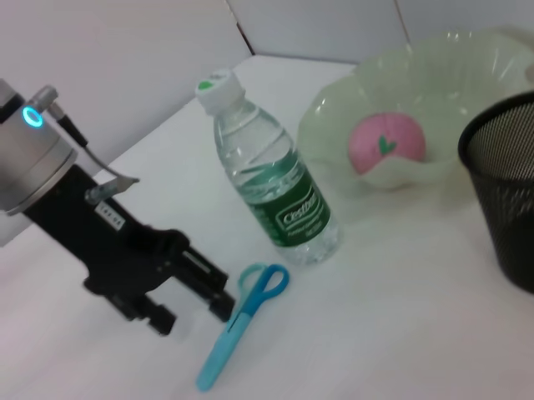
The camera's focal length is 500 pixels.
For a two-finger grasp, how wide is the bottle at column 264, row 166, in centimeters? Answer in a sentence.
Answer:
A grasp on the bottle at column 264, row 166 requires a jaw opening of about 5.3 centimeters.
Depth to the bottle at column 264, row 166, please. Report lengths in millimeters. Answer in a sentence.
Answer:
Along the camera's viewing axis, the bottle at column 264, row 166 is 362 millimeters out.
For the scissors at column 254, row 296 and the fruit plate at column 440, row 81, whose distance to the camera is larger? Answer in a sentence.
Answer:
Comparing the scissors at column 254, row 296 with the fruit plate at column 440, row 81, the object at greater depth is the fruit plate.
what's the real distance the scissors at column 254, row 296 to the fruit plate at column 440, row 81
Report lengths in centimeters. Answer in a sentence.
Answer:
The distance of the scissors at column 254, row 296 from the fruit plate at column 440, row 81 is about 29.7 centimeters.
